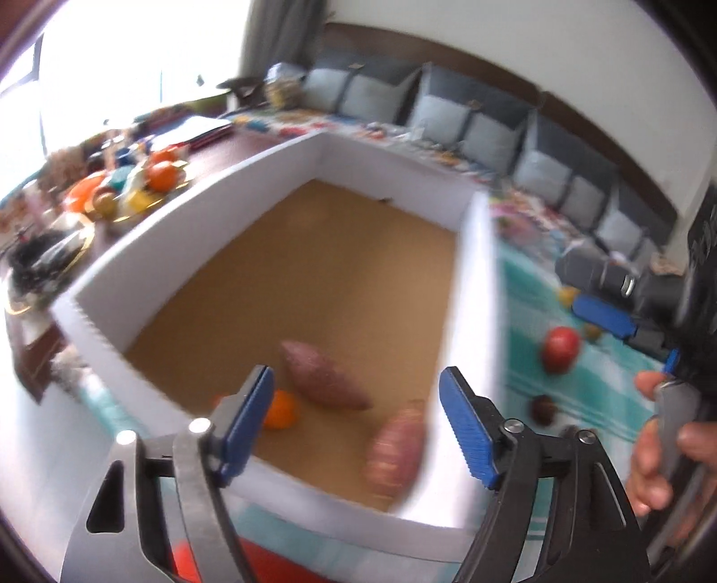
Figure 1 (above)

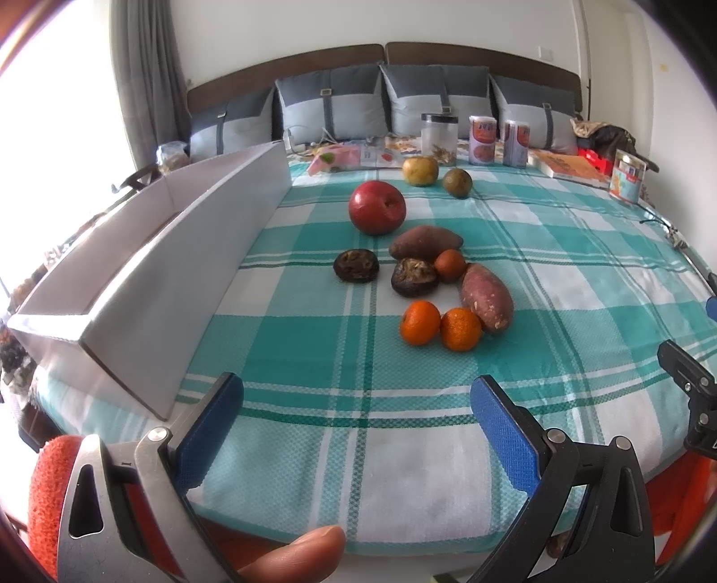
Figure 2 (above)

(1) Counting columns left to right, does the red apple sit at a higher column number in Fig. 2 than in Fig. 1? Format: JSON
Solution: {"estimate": "no"}
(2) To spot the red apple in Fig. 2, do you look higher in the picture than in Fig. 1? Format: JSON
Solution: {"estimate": "yes"}
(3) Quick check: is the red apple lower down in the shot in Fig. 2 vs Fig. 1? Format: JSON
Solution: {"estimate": "no"}
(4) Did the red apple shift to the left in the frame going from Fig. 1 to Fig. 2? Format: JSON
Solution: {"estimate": "yes"}
